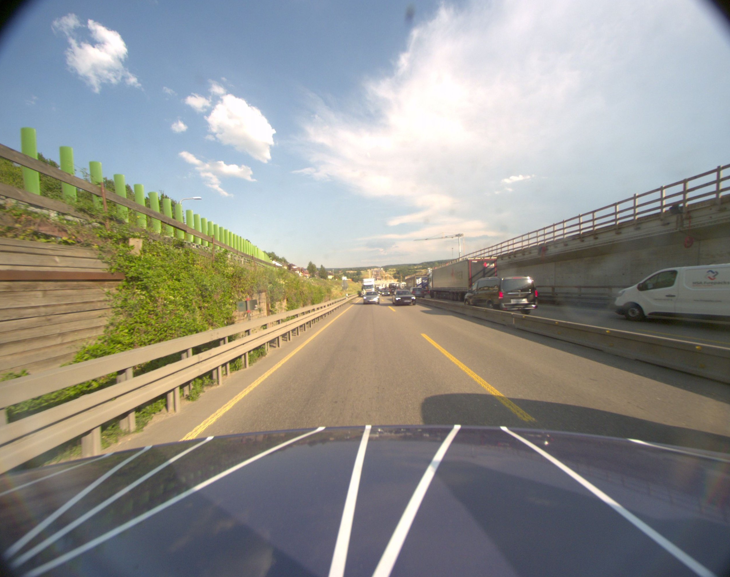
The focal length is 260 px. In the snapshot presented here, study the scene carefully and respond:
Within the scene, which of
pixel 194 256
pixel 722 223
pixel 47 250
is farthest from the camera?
pixel 722 223

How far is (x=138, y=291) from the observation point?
4.15 m

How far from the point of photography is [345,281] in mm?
35755

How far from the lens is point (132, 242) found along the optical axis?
4612mm

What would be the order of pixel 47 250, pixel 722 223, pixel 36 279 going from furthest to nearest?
pixel 722 223
pixel 47 250
pixel 36 279

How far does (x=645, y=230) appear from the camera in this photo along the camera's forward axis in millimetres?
14339

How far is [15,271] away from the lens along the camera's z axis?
294cm

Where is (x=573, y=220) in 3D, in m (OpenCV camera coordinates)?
(15.42, -4.99, 19.32)

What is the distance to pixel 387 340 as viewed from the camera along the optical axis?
8.38m

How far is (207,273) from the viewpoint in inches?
272

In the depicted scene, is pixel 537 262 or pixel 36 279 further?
pixel 537 262

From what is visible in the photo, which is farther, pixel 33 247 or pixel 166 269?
pixel 166 269

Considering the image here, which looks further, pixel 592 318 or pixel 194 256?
pixel 592 318

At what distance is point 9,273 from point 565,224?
26.3 m

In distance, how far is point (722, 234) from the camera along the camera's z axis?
37.8 ft

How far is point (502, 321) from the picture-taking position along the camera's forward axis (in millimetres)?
10023

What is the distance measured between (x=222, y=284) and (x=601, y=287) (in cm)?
2108

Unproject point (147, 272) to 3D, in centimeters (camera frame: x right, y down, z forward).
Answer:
(-349, -26, 429)

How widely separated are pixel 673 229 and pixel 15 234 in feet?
71.9

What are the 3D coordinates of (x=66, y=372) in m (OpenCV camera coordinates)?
(-3.73, 1.05, 3.33)

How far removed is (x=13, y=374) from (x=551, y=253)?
2749 cm

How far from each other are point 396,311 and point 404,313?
189cm

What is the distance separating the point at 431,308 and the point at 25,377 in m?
19.2
